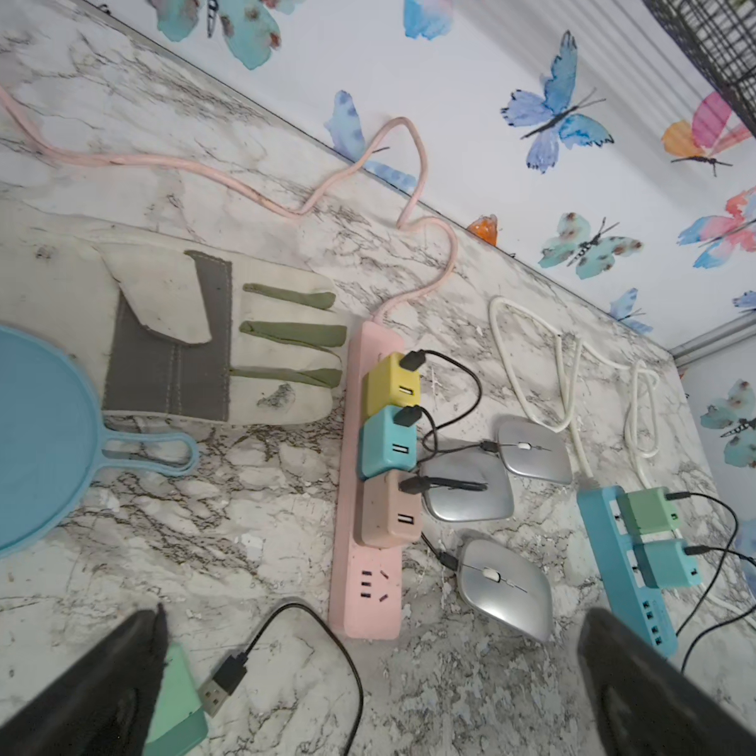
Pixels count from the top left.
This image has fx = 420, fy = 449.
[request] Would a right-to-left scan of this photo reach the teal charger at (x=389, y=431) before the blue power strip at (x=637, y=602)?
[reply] No
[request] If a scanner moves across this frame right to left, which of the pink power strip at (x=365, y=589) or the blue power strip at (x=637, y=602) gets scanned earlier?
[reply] The blue power strip
